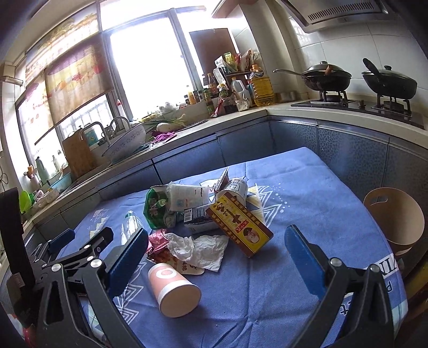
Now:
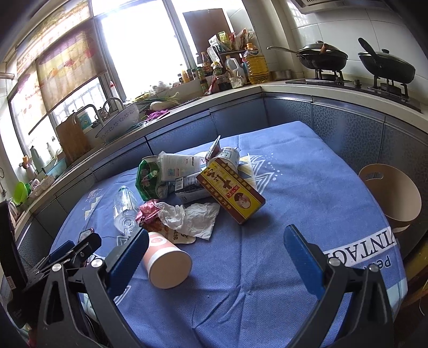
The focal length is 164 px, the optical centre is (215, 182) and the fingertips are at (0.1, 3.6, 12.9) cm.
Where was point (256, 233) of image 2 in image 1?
[264, 266]
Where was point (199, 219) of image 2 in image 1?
[208, 252]
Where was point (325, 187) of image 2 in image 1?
[331, 218]
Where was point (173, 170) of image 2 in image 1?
[181, 201]
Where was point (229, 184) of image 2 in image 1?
[238, 219]
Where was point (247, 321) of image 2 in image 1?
[254, 347]
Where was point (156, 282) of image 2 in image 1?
[166, 312]
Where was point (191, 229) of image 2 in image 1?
[200, 261]
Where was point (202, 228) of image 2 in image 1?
[211, 260]
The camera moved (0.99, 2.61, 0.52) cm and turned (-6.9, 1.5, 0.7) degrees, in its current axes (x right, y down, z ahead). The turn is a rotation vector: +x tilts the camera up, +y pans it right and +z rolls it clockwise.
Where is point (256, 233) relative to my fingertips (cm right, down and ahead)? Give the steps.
Match in image 1: (264, 266)
Lens distortion: too large to triangulate
Depth by eye: about 25.2 cm
Right of the camera: about 6.7 cm
Down from the camera: about 8.2 cm
From the fingertips = (right, down, depth) - fingertips = (6.7, 8.2, 25.2) - (0.1, 3.6, 12.9) = (6.6, 4.6, 12.3) cm
Is that point where the fingertips would close? no
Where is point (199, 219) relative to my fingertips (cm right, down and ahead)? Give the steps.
Match in image 1: (208, 252)
Lens distortion: too large to triangulate
Depth by eye: about 29.3 cm
Right of the camera: about -3.0 cm
Down from the camera: about 6.8 cm
From the fingertips = (right, down, depth) - fingertips = (-3.0, 6.8, 29.3) - (0.1, 3.6, 12.9) = (-3.1, 3.2, 16.4) cm
Is that point where the fingertips would close? no
